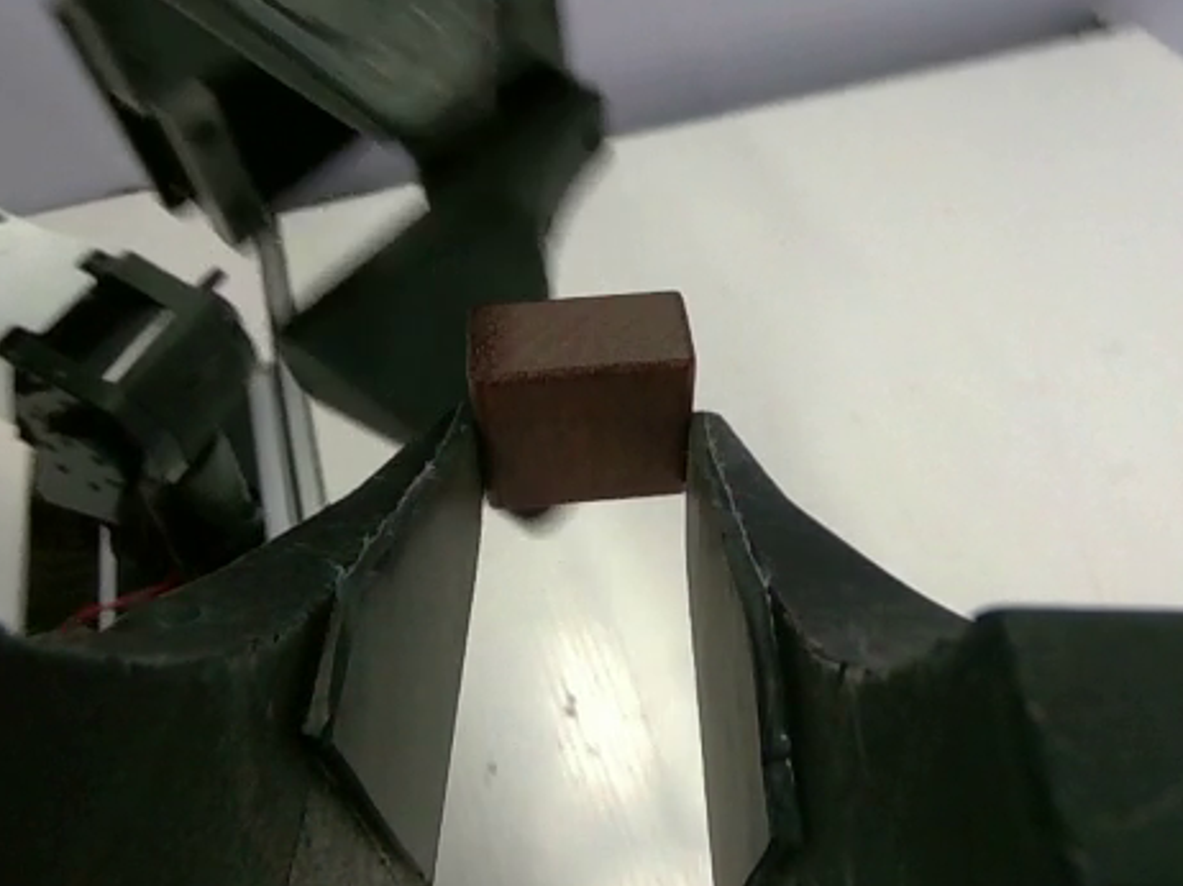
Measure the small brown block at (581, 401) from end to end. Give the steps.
True size ≈ 3.0 cm
Endpoints: (474, 411), (693, 391)
Size in the image = √((693 - 474)² + (411 - 391)²) = 220 px
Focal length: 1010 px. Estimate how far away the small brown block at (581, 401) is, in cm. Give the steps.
Depth = focal length × true size / size in the image = 1010 × 3.0 / 220 = 13.8 cm
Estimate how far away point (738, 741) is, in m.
0.08
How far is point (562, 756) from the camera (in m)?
0.40
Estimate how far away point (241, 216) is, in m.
0.20
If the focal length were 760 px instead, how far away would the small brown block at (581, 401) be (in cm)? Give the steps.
Depth = focal length × true size / size in the image = 760 × 3.0 / 220 = 10.4 cm
